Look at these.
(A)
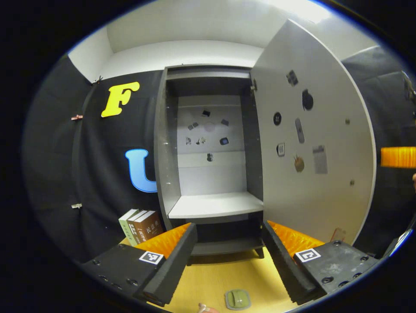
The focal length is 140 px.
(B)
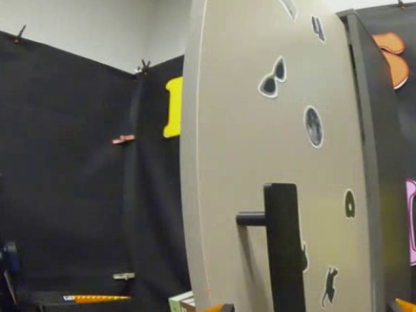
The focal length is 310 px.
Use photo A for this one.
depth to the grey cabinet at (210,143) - 29 in.
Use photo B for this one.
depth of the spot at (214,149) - 7 in.
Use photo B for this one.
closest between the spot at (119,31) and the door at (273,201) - The door at (273,201).
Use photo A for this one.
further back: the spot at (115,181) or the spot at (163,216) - The spot at (115,181).
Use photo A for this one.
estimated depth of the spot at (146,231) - 18 in.
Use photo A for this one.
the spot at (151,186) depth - 31 in.
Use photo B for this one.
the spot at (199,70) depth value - 7 in.
